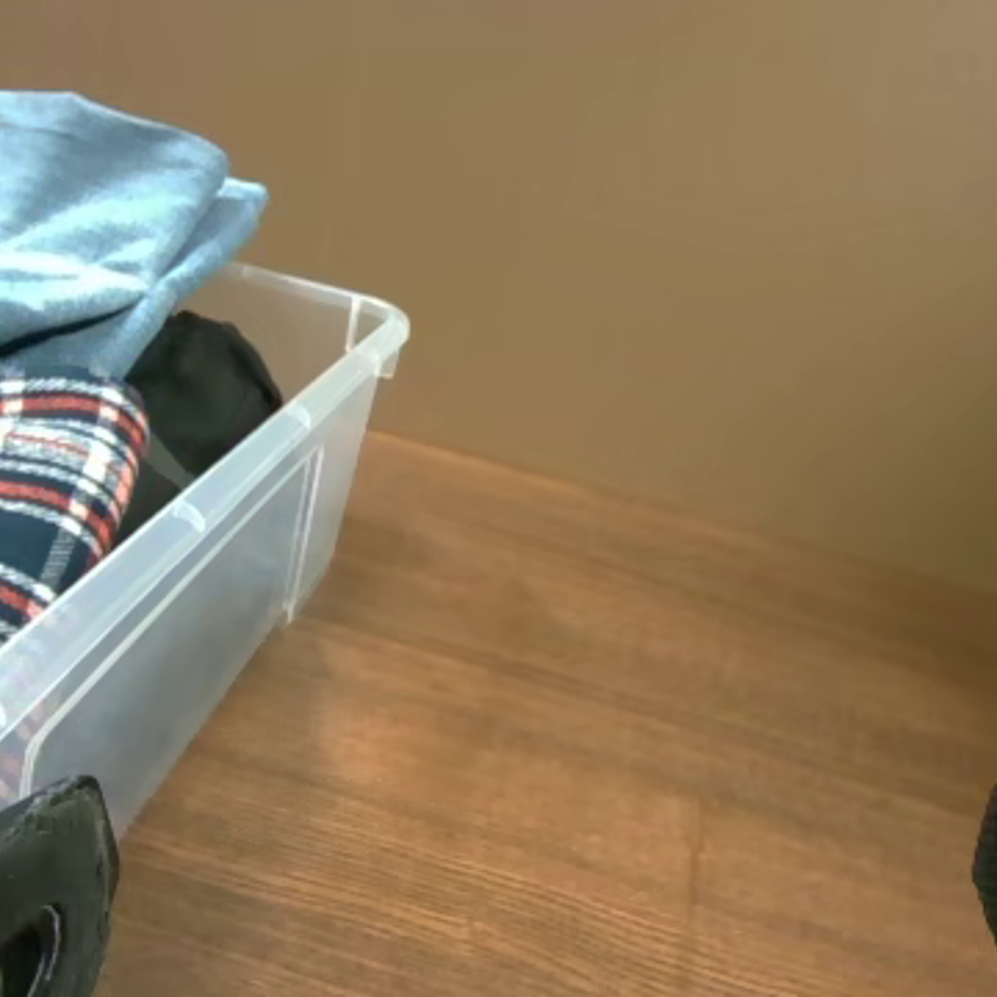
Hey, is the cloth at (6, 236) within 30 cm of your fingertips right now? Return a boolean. False
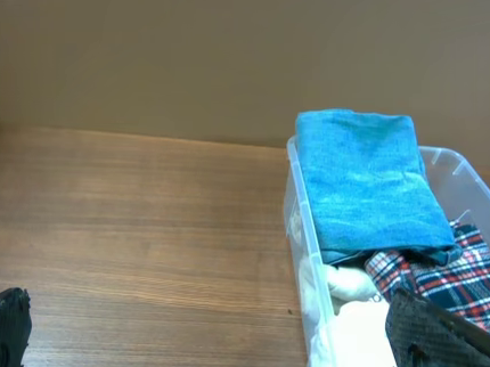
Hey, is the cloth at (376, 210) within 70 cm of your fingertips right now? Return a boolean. True
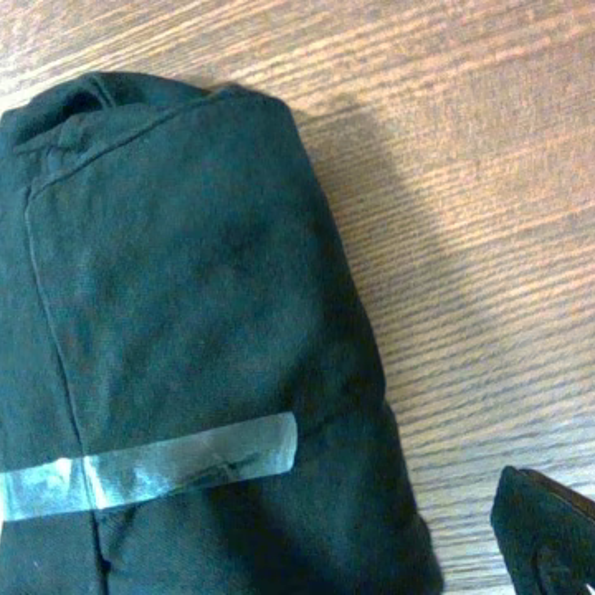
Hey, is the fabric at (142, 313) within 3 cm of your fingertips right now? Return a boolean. False
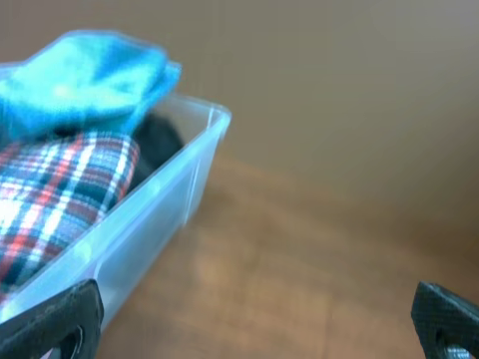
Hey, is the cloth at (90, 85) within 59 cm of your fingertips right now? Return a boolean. True
